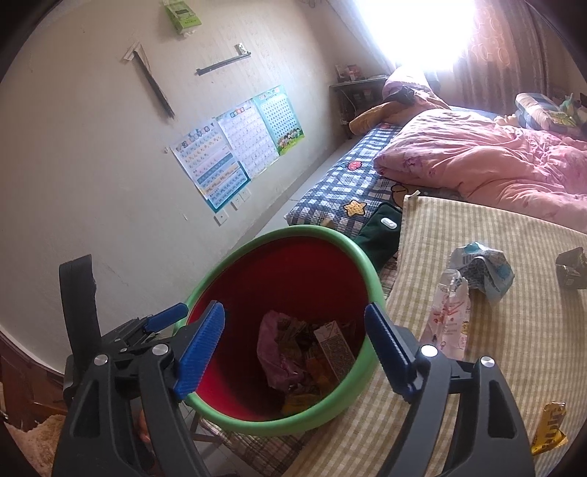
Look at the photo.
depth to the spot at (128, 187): 1.02 m
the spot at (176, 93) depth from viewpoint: 1.04 m
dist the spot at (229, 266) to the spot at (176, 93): 1.40 m
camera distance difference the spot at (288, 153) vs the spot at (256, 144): 0.27 m
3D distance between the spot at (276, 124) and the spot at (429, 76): 1.75 m
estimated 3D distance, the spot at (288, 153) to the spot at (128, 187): 1.35 m
